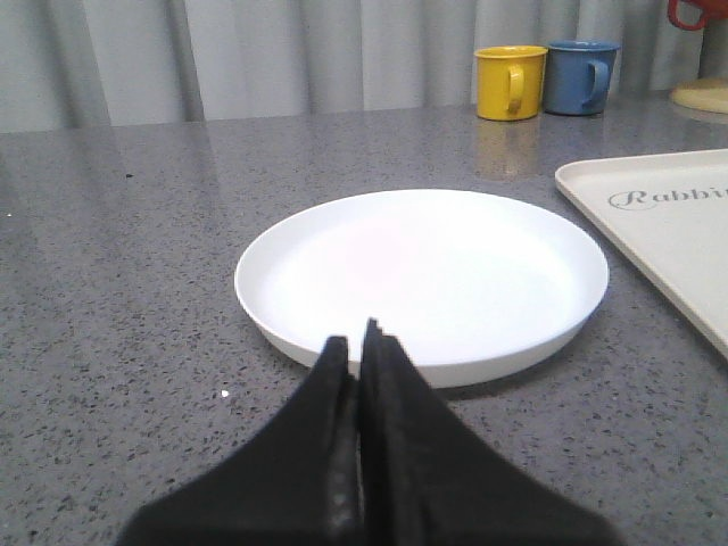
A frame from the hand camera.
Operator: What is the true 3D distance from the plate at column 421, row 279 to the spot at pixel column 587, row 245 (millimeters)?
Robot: Straight line: 88 mm.
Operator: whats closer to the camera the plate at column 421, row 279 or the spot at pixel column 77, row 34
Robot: The plate at column 421, row 279 sits closer.
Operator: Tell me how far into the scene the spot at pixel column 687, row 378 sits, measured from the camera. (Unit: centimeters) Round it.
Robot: I'd say 22 cm.
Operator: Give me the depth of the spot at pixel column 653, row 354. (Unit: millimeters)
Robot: Roughly 238 mm.
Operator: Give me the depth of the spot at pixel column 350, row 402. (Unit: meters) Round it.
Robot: It's 0.10 m away.
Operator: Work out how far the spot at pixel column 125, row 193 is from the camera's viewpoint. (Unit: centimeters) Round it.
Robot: 47 cm from the camera.
